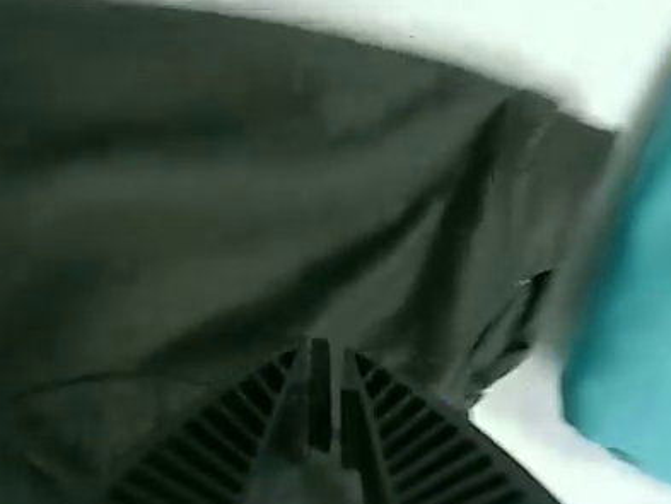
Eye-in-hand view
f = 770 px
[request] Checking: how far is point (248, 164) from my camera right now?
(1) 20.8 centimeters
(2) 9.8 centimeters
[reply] 1
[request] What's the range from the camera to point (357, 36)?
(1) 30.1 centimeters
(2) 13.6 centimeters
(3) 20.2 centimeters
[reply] 3
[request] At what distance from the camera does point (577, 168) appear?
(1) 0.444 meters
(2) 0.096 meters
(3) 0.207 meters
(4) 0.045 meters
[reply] 3
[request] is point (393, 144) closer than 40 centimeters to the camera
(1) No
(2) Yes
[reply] 2
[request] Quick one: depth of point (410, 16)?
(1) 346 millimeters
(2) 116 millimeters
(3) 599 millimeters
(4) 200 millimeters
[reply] 4
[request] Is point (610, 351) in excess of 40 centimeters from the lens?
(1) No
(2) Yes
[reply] 1
